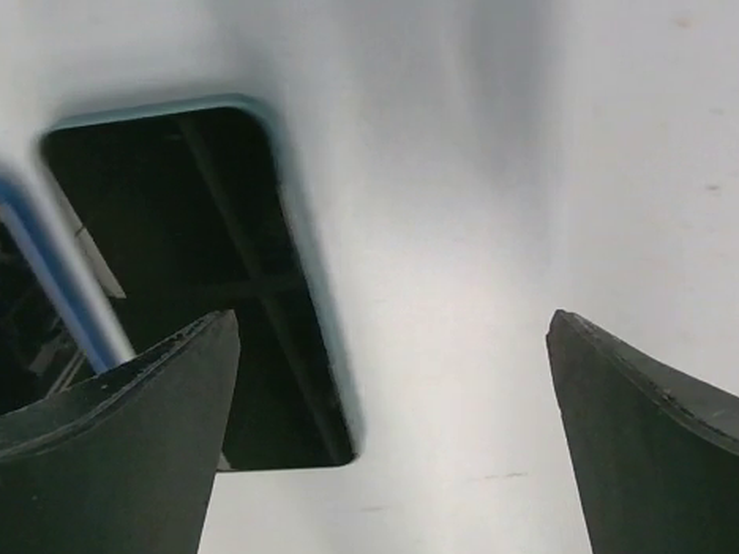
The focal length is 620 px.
Along the camera's viewing axis, the surface at (439, 158) is 18.0 centimetres out.
The image puts the surface at (480, 114) at a depth of 17.1 centimetres.
The direct distance between the surface at (62, 269) and the surface at (297, 65) works out to 10.5 centimetres.
The surface at (62, 269) appears at a camera distance of 20.5 centimetres.
